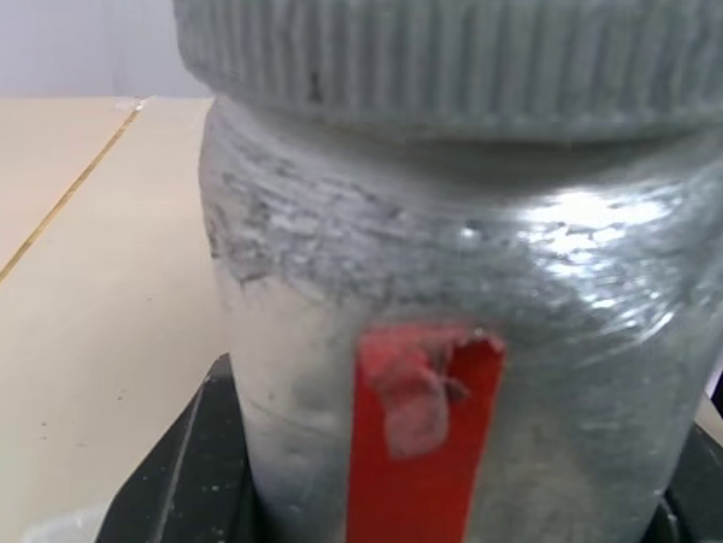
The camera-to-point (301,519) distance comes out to 60 millimetres.
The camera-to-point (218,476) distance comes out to 63 millimetres.
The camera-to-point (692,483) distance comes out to 63 millimetres.
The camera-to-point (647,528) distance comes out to 62 millimetres.
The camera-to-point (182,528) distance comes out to 58 millimetres.
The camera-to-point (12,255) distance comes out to 387 millimetres.
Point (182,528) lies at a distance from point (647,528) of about 43 millimetres.
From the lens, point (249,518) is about 62 millimetres away.
